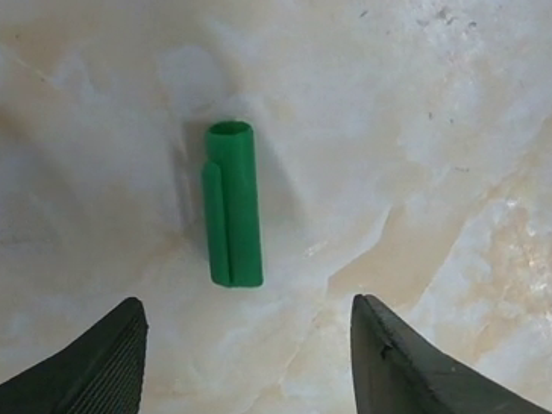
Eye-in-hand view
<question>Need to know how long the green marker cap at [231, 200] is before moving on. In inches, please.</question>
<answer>approx. 1.6 in</answer>
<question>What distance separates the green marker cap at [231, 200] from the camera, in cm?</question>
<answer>approx. 15.4 cm</answer>
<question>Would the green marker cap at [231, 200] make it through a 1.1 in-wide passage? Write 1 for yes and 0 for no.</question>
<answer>1</answer>
